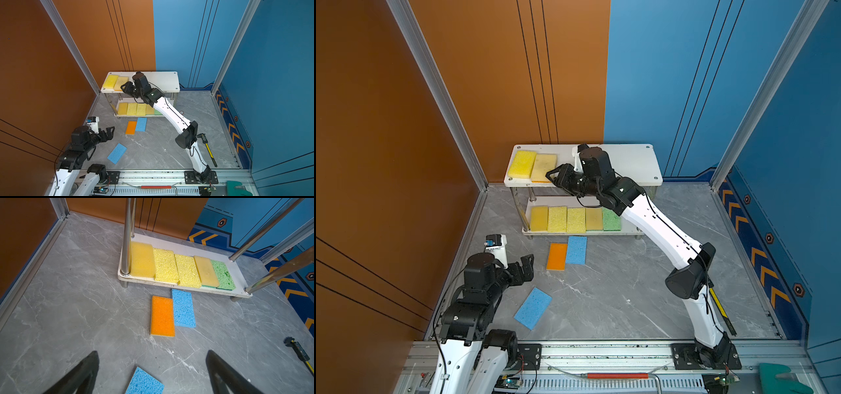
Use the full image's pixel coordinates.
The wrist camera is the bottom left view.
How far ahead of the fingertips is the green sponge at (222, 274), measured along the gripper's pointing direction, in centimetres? 32.3 cm from the fingertips.
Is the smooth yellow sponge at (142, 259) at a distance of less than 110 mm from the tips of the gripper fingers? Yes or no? no
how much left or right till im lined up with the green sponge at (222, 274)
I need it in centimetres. For the green sponge at (222, 274): 26.0 cm to the right.
